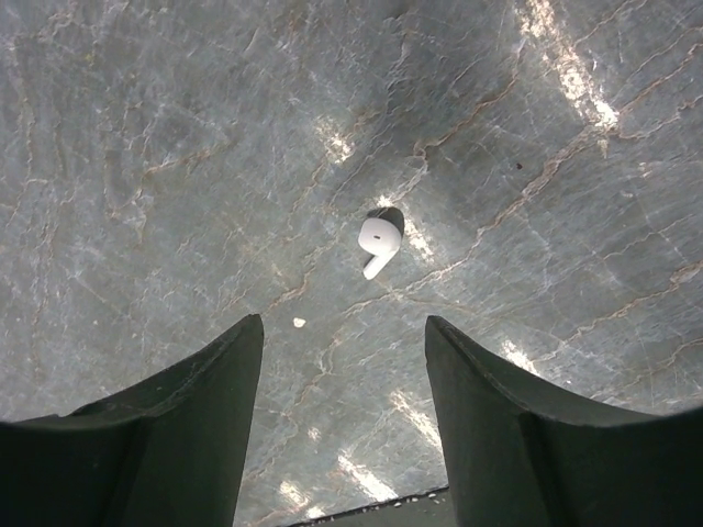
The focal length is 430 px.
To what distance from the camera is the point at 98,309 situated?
25.8 cm

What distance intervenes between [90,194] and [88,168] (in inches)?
0.56

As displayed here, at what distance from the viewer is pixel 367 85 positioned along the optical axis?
0.158 m

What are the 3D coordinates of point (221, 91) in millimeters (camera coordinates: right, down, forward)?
(-51, -69, 172)

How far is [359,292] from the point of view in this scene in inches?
8.22

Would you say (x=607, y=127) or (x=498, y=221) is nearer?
(x=607, y=127)

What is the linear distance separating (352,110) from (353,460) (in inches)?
8.69

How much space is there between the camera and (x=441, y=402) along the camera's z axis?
4.81 inches

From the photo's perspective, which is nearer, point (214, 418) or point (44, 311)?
point (214, 418)

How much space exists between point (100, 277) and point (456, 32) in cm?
22.1

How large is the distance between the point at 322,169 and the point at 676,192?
0.133 m

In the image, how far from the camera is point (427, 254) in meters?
0.190

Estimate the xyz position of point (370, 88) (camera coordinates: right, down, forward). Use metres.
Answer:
(0.008, -0.065, 0.159)

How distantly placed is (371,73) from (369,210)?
5.5 cm

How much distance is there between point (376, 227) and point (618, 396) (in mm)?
147

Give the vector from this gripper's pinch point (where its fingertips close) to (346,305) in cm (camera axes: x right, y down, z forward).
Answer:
(0.0, 0.0, 6.6)

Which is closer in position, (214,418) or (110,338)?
(214,418)

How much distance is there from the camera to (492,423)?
79 millimetres

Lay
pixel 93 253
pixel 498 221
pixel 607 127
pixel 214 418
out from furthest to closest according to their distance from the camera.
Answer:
pixel 93 253 > pixel 498 221 > pixel 607 127 > pixel 214 418

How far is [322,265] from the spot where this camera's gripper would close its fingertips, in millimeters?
60

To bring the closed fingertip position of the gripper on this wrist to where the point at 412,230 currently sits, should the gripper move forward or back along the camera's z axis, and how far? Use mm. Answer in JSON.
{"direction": "forward", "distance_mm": 36}

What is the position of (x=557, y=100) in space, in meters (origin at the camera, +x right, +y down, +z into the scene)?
(0.072, -0.057, 0.147)

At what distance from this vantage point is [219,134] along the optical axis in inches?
7.14

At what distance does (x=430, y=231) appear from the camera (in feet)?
0.602

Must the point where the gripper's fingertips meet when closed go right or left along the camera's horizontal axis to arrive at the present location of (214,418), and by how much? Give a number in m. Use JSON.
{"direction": "left", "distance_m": 0.027}

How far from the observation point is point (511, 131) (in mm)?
156

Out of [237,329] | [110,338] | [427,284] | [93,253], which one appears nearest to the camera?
[237,329]
